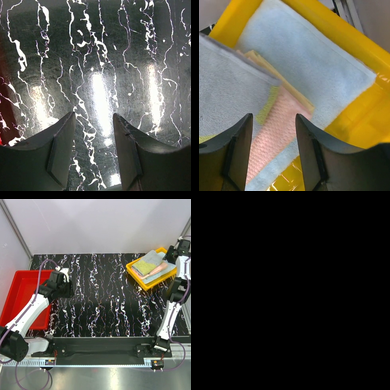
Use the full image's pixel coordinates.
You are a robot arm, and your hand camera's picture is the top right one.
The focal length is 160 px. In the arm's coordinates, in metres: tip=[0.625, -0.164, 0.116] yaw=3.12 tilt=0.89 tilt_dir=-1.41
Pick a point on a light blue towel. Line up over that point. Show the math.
Light blue towel: at (314, 67)
Spot straight below the gripper: (281, 113)
Error right in the image ≈ 0.039 m
Error up in the image ≈ 0.058 m
Image right, in the arm's axes = (cos(yaw), sin(yaw)) = (cos(3.12), sin(3.12)) = (-1.000, 0.022)
Image up, in the arm's axes = (-sin(yaw), cos(yaw)) = (-0.022, -1.000)
Move = error right * image right + error up * image up = 0.039 * (-1.000, 0.022) + 0.058 * (-0.022, -1.000) = (-0.040, -0.057) m
Goal = tip + move = (0.625, -0.164) + (-0.040, -0.057) = (0.585, -0.221) m
Length of the move = sqrt((-0.040)^2 + (-0.057)^2) = 0.070 m
Lined up to begin with (within 0.02 m)? 0.070 >= 0.02, so no
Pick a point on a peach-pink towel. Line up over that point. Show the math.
Peach-pink towel: at (274, 135)
Spot straight below the gripper: (281, 113)
Error right in the image ≈ -0.008 m
Error up in the image ≈ -0.026 m
Image right, in the arm's axes = (cos(yaw), sin(yaw)) = (cos(3.12), sin(3.12)) = (-1.000, 0.022)
Image up, in the arm's axes = (-sin(yaw), cos(yaw)) = (-0.022, -1.000)
Move = error right * image right + error up * image up = -0.008 * (-1.000, 0.022) + (-0.026) * (-0.022, -1.000) = (0.009, 0.026) m
Goal = tip + move = (0.625, -0.164) + (0.009, 0.026) = (0.634, -0.138) m
Length of the move = sqrt(0.009^2 + 0.026^2) = 0.028 m
Lined up to begin with (within 0.02 m)? 0.028 >= 0.02, so no
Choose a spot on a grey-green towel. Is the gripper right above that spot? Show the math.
Grey-green towel: at (214, 95)
Spot straight below the gripper: (281, 113)
Error right in the image ≈ -0.084 m
Error up in the image ≈ 0.022 m
Image right, in the arm's axes = (cos(yaw), sin(yaw)) = (cos(3.12), sin(3.12)) = (-1.000, 0.022)
Image up, in the arm's axes = (-sin(yaw), cos(yaw)) = (-0.022, -1.000)
Move = error right * image right + error up * image up = -0.084 * (-1.000, 0.022) + 0.022 * (-0.022, -1.000) = (0.084, -0.024) m
Goal = tip + move = (0.625, -0.164) + (0.084, -0.024) = (0.709, -0.188) m
Length of the move = sqrt(0.084^2 + (-0.024)^2) = 0.087 m
Lined up (within 0.02 m)? 0.087 >= 0.02, so no
